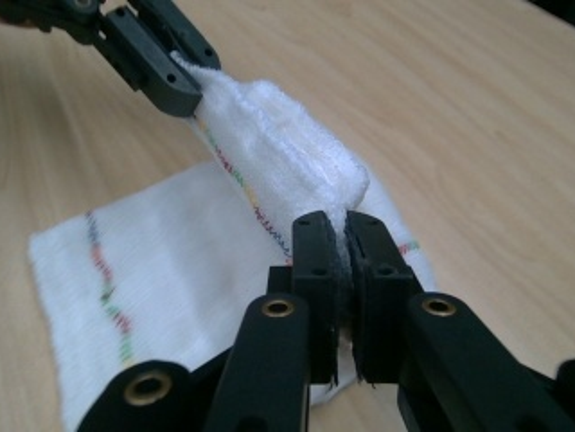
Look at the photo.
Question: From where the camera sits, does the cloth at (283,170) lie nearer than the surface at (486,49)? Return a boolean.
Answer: True

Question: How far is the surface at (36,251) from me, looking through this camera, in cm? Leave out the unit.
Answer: 20.0

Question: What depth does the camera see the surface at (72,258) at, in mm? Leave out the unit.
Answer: 198

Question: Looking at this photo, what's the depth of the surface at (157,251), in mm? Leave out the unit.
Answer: 200

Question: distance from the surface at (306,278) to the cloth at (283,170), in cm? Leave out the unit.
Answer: 4.8

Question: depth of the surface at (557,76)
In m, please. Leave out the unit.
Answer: 0.309

